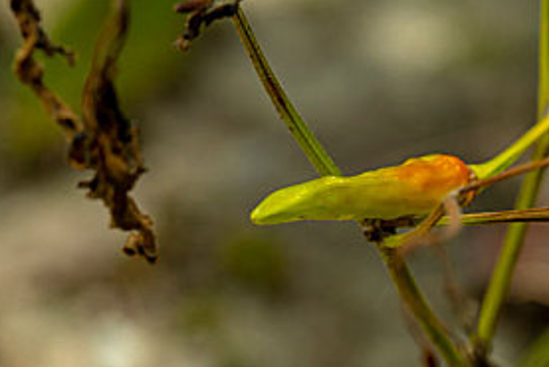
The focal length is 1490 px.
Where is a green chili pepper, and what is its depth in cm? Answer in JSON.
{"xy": [369, 193], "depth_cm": 20.0}
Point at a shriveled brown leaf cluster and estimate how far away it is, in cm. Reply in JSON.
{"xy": [96, 120], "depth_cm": 19.0}
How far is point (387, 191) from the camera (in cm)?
20.1
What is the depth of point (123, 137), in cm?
19.4
